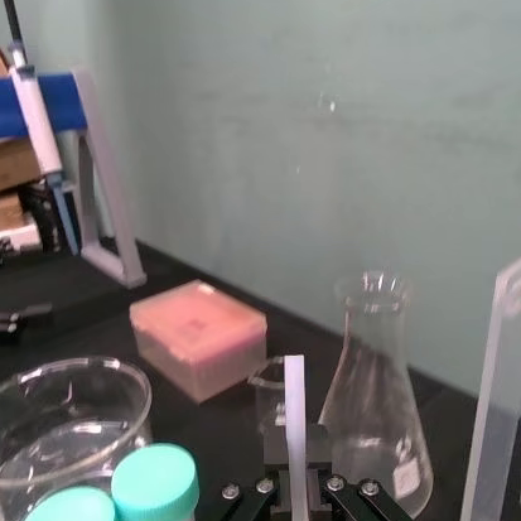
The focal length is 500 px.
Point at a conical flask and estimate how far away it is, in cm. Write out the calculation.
Pixel: (370, 416)
Edges: (324, 403), (412, 391)
Size in pixels = sqrt((412 - 324)^2 + (403 - 391)^2) = 89 px
Real size: about 5.5 cm
Distance = focal length * real size / size in pixels = 500 * 5.5 / 89 = 30.9 cm
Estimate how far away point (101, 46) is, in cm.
132.6
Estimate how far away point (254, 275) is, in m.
1.100
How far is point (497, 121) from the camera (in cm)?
60.4
